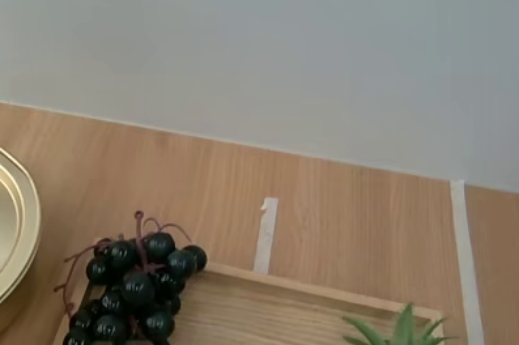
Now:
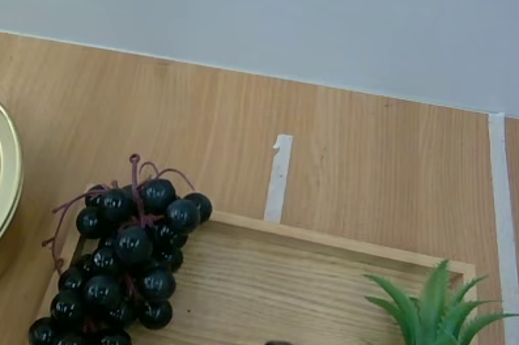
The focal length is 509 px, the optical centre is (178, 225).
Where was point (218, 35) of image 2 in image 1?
[212, 112]
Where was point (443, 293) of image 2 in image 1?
[411, 332]
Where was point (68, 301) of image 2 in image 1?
[79, 337]
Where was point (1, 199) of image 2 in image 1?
[23, 247]
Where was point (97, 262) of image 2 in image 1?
[105, 304]
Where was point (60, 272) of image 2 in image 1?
[70, 314]
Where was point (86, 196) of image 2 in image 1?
[95, 248]
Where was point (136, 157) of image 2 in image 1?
[140, 213]
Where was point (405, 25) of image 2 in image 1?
[372, 105]
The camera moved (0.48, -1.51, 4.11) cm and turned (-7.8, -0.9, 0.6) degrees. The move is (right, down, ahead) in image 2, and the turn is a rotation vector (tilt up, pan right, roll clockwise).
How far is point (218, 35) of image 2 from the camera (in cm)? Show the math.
Same point in image 1: (212, 112)
Lens distortion: small
Without the rotation = (212, 112) rotated by (7.8, 0.9, -0.6) degrees = (220, 36)
Disparity in x = 220 − 218 = 2 px, too small to triangulate
Depth ≈ 40.0 cm
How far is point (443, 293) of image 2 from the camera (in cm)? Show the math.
Same point in image 1: (411, 332)
Lens distortion: small
Without the rotation = (411, 332) rotated by (7.8, 0.9, -0.6) degrees = (417, 259)
Disparity in y = 259 − 293 = -34 px
Pixels from centre = 259 − 225 = 34 px
Depth = (focal length × move down − pixels from centre × move ahead) ÷ disparity = (509 × (-1.51) − 34 × 4.11) ÷ (-34) = (-768.59 − 139.74) ÷ (-34) = -908.33 ÷ (-34) = 26.7 cm
